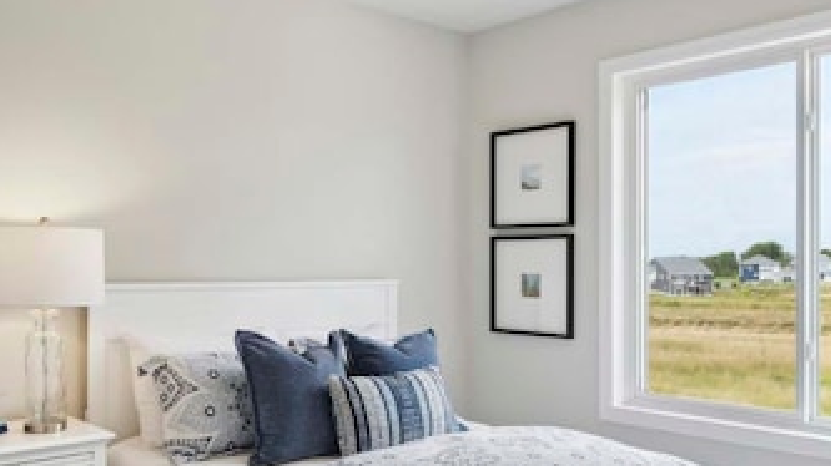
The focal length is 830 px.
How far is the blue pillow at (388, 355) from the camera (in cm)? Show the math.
Opposite edges: (343, 353), (438, 352)
Actual span ~ 36.3 cm
Apparent span = sqrt((438 - 343)**2 + (353 - 352)**2) = 95 px
Distance from the camera = focal length * actual span / apparent span = 830 * 36.3 / 95 = 317.1 cm
